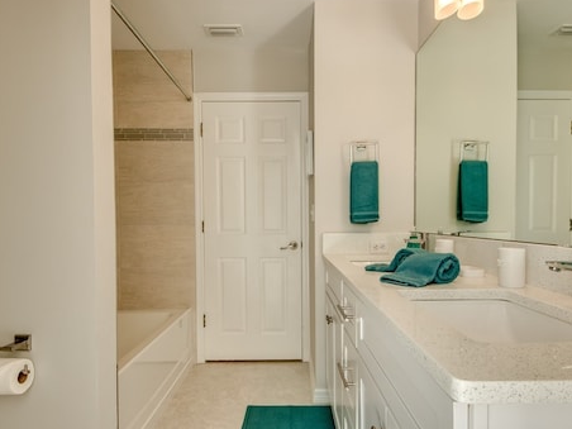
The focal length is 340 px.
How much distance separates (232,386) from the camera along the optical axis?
7.44 feet

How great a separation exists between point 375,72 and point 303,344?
1.99 m

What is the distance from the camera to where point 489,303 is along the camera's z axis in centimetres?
102

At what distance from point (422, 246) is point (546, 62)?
1044 mm

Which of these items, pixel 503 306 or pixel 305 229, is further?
pixel 305 229

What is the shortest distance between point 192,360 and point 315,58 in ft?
7.53

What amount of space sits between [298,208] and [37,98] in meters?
1.82

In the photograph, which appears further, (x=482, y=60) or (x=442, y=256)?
(x=482, y=60)

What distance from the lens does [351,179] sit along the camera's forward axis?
1.97 m

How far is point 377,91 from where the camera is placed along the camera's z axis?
6.65ft

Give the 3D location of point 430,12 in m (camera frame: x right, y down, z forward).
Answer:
(0.77, -1.08, 1.83)

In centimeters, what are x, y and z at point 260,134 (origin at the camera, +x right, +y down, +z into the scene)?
(-20, -62, 270)

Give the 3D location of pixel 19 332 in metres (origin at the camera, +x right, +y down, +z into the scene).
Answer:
(-0.87, 0.38, 1.13)

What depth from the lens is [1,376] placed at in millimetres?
1049

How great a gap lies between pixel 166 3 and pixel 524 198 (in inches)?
85.8

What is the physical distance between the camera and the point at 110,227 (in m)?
1.25

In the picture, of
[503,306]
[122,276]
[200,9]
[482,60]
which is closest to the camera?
[503,306]

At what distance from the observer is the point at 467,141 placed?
1.49 metres

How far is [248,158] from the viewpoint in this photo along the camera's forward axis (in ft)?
8.86

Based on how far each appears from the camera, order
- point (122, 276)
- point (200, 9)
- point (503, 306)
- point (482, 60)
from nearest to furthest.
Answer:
point (503, 306) < point (482, 60) < point (200, 9) < point (122, 276)

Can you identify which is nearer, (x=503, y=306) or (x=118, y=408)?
(x=503, y=306)

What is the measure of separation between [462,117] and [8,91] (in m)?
1.74

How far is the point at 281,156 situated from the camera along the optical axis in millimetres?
2695
